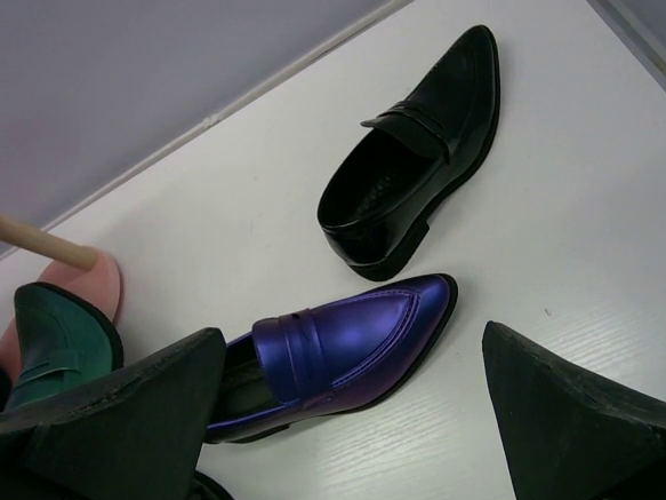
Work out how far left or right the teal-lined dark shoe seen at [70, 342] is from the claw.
left: 30.3 centimeters
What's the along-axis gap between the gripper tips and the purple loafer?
12.4 centimeters
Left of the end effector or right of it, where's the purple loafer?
left
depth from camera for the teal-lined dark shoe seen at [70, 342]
46.4 centimeters
